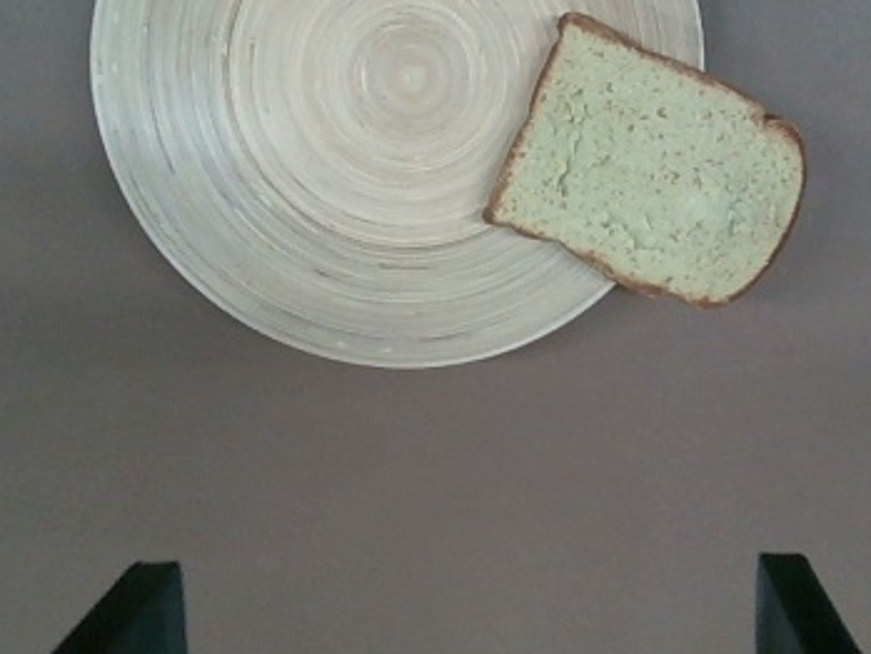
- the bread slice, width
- 13.9 centimeters.
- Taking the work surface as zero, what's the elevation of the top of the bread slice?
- 7.0 centimeters.
